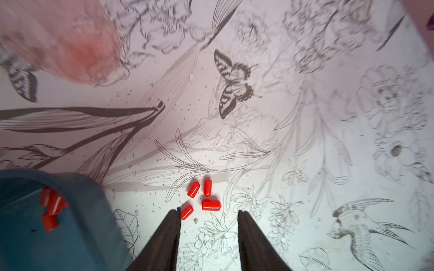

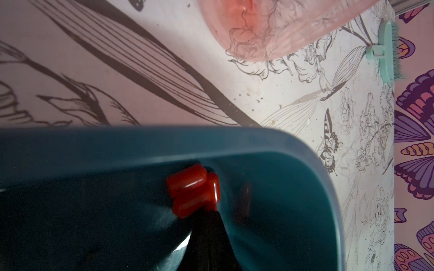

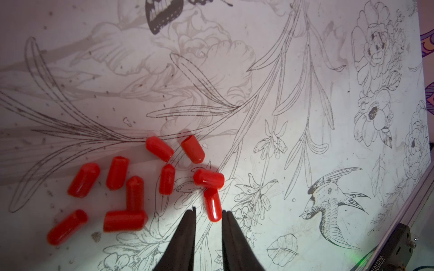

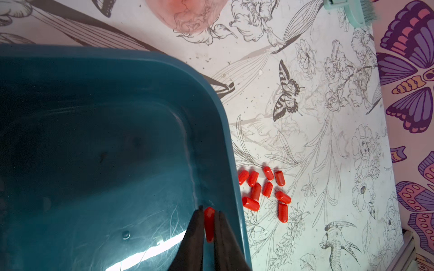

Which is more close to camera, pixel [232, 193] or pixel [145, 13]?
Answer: Pixel [232, 193].
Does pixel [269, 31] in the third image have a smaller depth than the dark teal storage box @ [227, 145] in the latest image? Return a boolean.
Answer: False
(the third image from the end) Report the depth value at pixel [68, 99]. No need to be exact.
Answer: 6 cm.
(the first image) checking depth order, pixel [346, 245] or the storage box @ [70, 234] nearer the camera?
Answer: The storage box @ [70, 234].
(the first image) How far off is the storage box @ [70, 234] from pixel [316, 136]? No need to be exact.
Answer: 32 cm.
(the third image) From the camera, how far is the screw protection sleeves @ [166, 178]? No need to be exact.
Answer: 10 cm.
